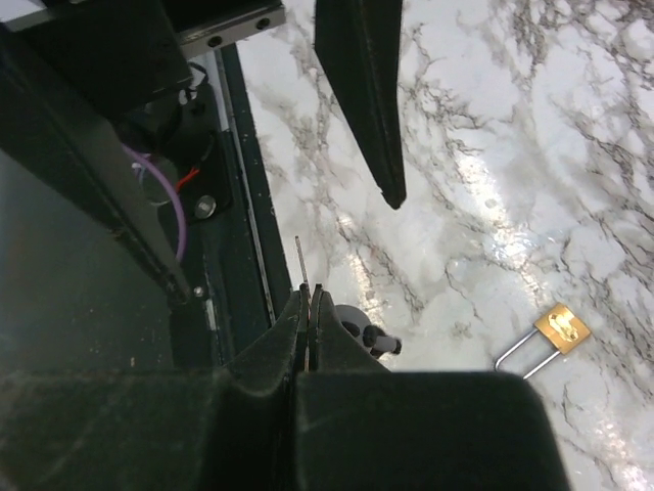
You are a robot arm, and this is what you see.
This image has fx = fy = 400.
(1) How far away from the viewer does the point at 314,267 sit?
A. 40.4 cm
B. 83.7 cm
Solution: A. 40.4 cm
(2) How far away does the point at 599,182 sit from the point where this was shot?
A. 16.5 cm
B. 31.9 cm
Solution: B. 31.9 cm
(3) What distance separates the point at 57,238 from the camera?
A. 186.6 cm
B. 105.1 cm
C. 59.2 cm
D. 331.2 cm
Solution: C. 59.2 cm
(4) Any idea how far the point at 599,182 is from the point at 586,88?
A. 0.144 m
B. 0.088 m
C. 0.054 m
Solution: B. 0.088 m
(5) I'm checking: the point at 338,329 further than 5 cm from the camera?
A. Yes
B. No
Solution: A. Yes
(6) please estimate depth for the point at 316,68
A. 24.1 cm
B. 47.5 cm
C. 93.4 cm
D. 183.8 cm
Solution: B. 47.5 cm
